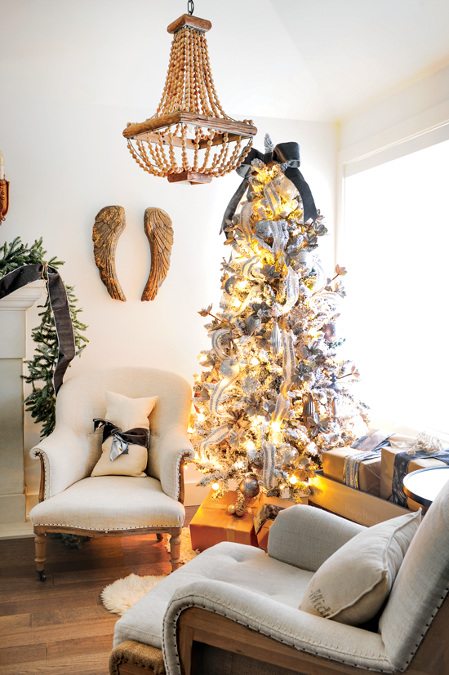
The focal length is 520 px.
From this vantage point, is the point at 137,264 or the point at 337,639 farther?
the point at 137,264

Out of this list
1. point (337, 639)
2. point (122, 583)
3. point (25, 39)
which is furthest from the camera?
point (25, 39)

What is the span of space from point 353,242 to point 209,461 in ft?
6.34

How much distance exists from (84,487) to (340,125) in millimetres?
3068

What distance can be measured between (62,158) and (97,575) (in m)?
2.49

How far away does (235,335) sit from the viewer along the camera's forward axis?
9.08ft

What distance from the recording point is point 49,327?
306cm

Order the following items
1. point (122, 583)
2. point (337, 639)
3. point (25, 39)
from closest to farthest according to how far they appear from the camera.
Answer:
point (337, 639) < point (122, 583) < point (25, 39)

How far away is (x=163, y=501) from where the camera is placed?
253 centimetres

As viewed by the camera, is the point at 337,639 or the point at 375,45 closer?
the point at 337,639

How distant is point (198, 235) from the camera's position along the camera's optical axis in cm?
363

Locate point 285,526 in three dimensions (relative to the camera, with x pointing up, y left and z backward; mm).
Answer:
(-671, -216, -1829)

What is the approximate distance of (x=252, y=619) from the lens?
1.21 metres

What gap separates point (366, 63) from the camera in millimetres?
3152

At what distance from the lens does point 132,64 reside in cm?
319

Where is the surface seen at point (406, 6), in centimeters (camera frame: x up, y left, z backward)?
(172, -94, -268)

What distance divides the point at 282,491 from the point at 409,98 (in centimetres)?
243

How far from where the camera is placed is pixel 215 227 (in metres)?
3.65

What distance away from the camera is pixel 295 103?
3629 mm

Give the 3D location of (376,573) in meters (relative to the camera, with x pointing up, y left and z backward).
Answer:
(-0.54, -0.35, -1.17)

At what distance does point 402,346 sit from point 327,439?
0.89 metres

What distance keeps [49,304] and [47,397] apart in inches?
21.5
